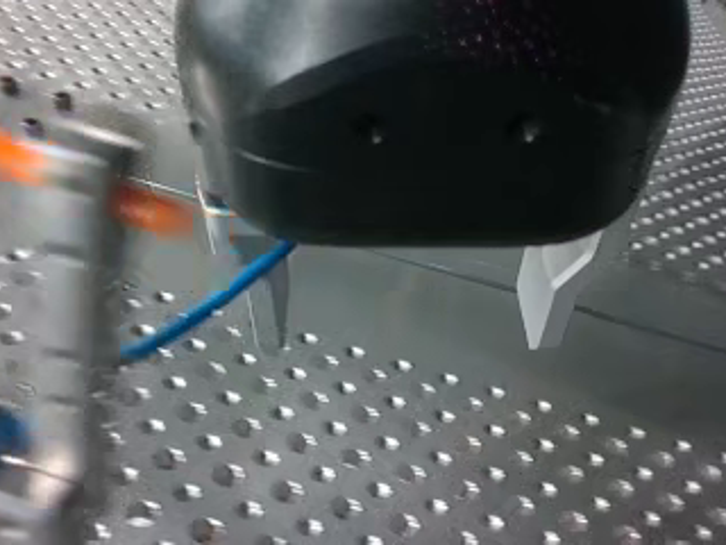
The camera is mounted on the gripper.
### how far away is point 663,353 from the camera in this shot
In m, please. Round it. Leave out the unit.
0.32

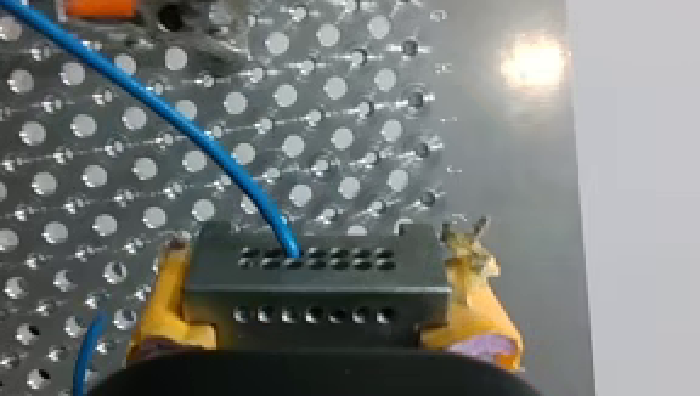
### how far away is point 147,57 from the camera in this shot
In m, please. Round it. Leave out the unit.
0.29

